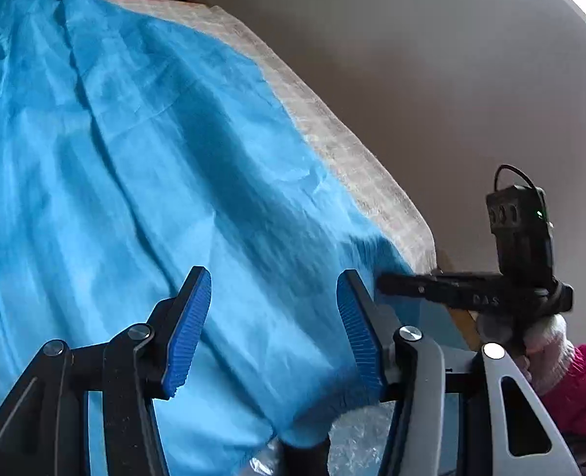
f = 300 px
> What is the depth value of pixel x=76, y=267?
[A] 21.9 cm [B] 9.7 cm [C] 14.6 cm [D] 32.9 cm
C
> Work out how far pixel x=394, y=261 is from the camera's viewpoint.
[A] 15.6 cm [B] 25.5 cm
B
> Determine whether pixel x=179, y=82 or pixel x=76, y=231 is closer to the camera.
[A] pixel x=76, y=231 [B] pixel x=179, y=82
A
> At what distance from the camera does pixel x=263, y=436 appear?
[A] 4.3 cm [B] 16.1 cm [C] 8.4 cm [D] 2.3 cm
B
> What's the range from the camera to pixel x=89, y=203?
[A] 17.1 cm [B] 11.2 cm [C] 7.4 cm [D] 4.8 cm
A
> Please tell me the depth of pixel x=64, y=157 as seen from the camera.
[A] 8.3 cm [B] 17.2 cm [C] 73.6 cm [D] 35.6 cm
B
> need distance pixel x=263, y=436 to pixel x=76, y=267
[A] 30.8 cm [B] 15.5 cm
B
